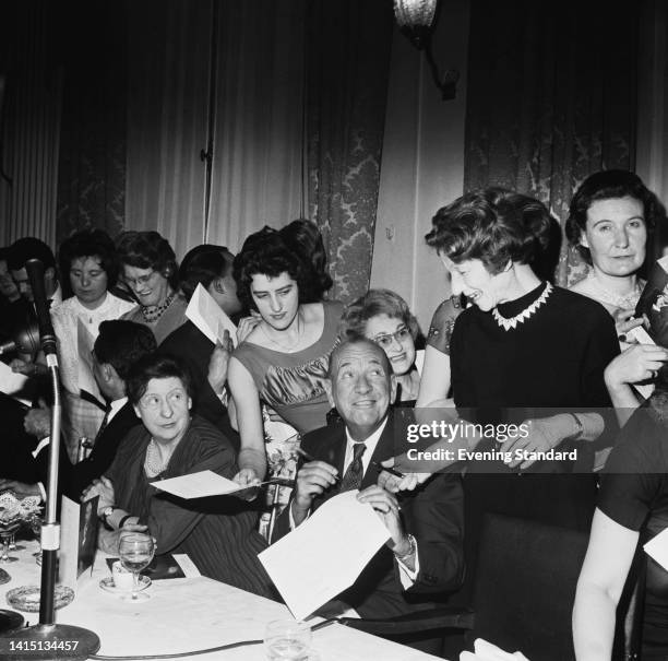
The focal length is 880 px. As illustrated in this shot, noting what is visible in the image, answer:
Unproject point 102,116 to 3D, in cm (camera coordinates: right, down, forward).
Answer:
(-147, -136, 560)

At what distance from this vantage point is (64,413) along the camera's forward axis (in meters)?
3.84

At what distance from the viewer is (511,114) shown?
11.4ft

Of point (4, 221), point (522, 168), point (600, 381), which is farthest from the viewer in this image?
point (4, 221)

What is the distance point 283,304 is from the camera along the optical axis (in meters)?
3.02

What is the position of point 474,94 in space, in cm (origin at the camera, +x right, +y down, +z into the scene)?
(57, -95, 358)

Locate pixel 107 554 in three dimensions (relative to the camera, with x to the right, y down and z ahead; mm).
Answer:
(-580, 573, 2262)

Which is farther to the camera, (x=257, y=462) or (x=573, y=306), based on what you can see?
(x=257, y=462)

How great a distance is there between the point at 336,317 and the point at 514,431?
1104 millimetres

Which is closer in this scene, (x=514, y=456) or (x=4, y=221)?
(x=514, y=456)

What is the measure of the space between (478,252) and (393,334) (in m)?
0.81

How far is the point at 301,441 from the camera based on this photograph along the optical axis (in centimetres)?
263

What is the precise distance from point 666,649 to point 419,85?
298cm

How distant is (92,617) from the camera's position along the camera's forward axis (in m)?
1.81

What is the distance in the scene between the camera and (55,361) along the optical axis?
1.54 meters

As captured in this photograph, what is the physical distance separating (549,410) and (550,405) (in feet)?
0.04

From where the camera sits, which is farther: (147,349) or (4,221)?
(4,221)

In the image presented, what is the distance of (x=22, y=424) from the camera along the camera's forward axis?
3531mm

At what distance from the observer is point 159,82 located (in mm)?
5398

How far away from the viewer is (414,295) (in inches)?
167

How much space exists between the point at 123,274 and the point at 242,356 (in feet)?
3.55

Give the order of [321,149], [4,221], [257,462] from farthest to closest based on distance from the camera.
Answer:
1. [4,221]
2. [321,149]
3. [257,462]

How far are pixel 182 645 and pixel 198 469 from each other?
1.06 m
